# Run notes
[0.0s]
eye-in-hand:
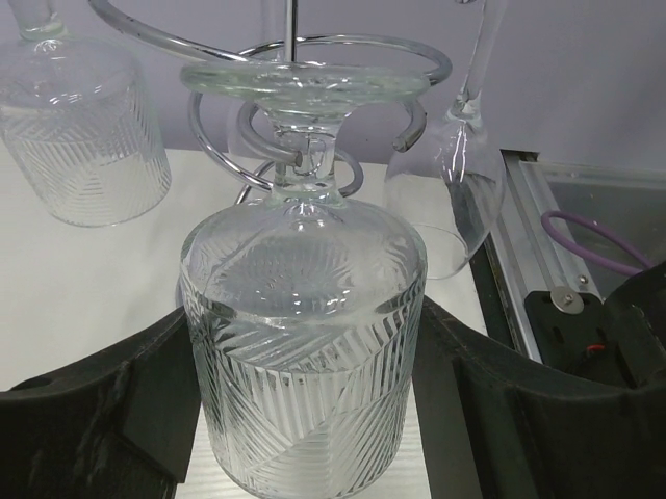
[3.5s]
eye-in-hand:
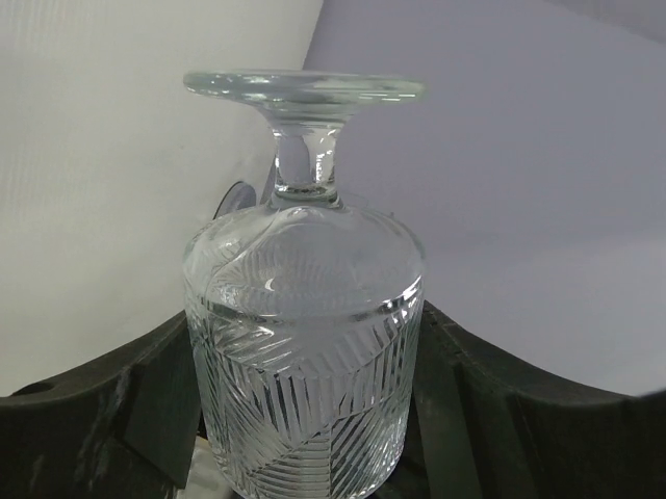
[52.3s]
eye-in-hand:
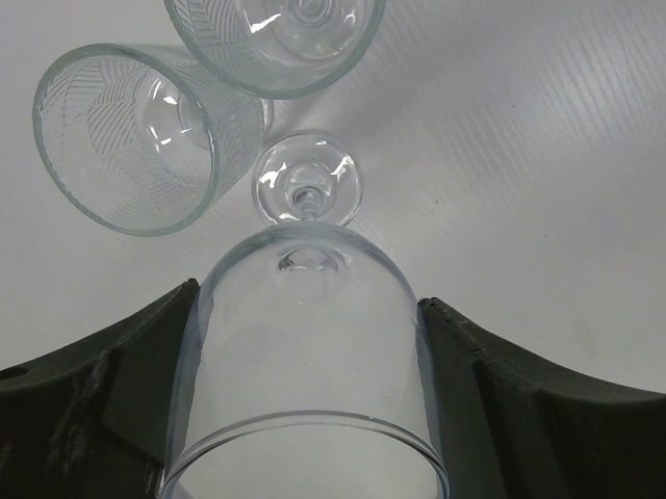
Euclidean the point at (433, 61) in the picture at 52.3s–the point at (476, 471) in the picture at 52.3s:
0.21m
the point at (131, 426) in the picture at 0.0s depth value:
0.07m
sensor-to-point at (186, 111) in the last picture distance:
0.24m
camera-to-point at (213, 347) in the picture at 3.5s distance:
0.10m
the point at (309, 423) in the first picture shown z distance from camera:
0.10m
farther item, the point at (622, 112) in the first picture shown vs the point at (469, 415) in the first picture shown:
The point at (622, 112) in the first picture shown
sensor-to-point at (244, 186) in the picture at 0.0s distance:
0.41m
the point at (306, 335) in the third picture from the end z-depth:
0.09m
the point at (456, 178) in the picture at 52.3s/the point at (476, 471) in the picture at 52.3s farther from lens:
The point at (456, 178) in the picture at 52.3s
